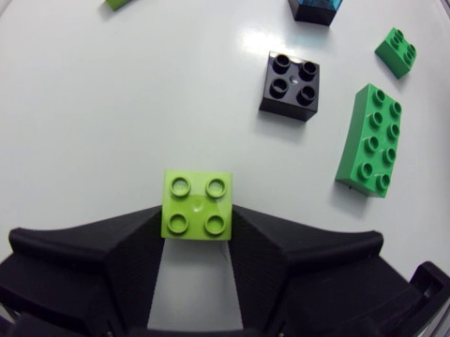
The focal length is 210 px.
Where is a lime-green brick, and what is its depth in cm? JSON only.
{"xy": [197, 191], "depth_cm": 9.4}
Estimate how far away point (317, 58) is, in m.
0.12
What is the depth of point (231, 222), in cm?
8.9
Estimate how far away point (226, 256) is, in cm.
11.3
